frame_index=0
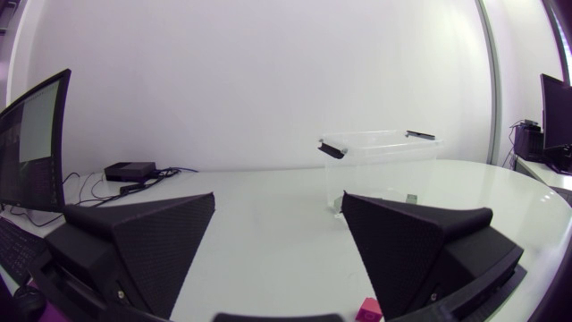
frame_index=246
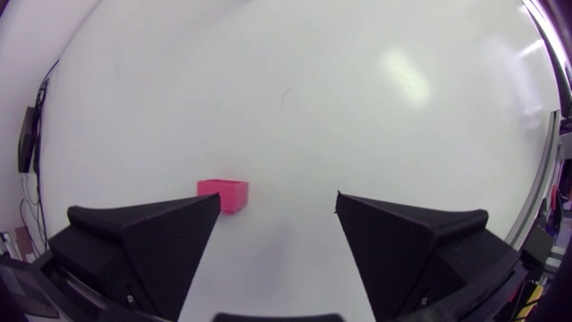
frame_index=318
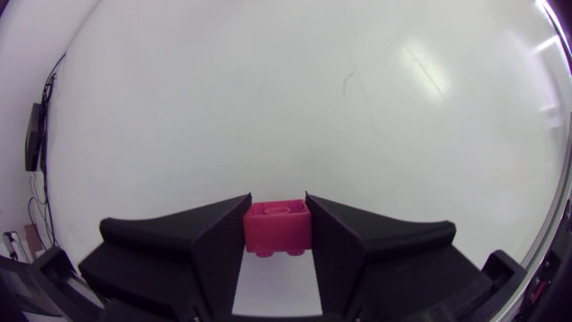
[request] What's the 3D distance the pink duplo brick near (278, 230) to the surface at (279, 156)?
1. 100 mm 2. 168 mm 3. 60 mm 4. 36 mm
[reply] 3
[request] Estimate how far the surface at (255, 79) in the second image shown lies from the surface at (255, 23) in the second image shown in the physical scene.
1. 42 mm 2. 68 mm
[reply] 2
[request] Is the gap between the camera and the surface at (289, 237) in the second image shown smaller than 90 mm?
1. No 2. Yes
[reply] 1
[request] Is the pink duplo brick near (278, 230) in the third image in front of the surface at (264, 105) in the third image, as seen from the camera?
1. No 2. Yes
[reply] 2
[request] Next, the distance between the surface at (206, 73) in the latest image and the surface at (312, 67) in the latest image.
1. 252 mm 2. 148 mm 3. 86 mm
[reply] 3
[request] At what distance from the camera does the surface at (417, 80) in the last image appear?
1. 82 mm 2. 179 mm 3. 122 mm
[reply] 3
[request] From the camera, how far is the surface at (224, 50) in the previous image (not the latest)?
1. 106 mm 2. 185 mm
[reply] 2
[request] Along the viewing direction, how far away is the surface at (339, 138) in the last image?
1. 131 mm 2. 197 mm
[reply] 1
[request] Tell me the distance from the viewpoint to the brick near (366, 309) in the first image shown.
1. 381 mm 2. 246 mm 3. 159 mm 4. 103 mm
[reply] 3
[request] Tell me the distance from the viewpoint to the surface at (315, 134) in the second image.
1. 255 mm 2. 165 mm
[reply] 2
